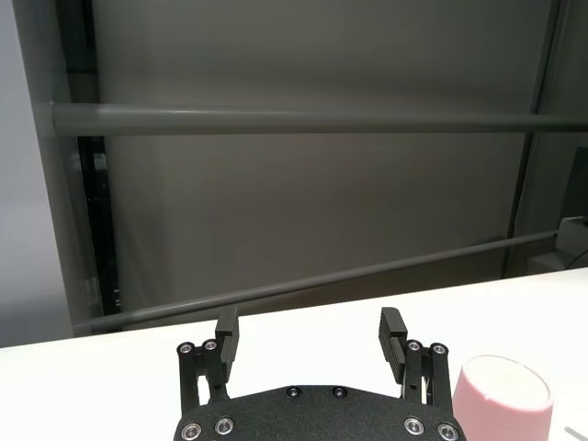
Point 337,264 closer than point 200,417?

Nope

Guess how far point 100,148 is from the lens. I need it in cm.

Point 100,148 sits about 73.1 cm away.

how far apart point 341,238 and point 284,211
I need it in cm.

The distance is about 19.7 cm.

Between point 216,251 and point 100,148, how far is it (cm)?

Roughly 33.2 cm in a straight line.

